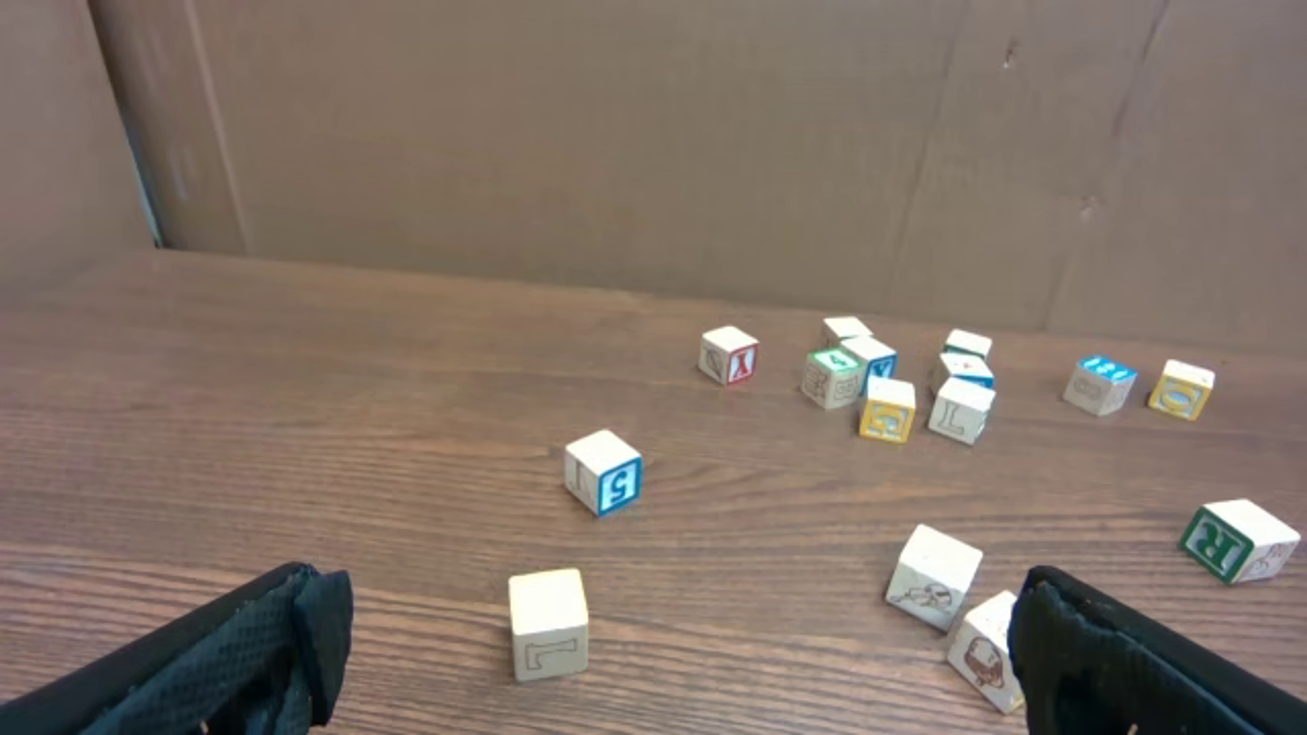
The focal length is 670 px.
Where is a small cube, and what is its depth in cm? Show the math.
Location: (1240, 542)
Edge pixels: (1216, 574), (1259, 510)
Size in pixels = sqrt((1259 - 1216)^2 + (574 - 510)^2) = 77 px
Real size: about 4.0 cm
Depth = focal length * real size / size in pixels = 670 * 4.0 / 77 = 34.8 cm
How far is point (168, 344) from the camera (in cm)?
49.5
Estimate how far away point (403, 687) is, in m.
0.264
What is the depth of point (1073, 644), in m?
0.080
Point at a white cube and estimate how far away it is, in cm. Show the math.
Location: (964, 401)
Edge pixels: (952, 437), (971, 382)
Size in pixels = sqrt((971 - 952)^2 + (437 - 382)^2) = 58 px
Real size: about 3.8 cm
Depth = focal length * real size / size in pixels = 670 * 3.8 / 58 = 43.9 cm
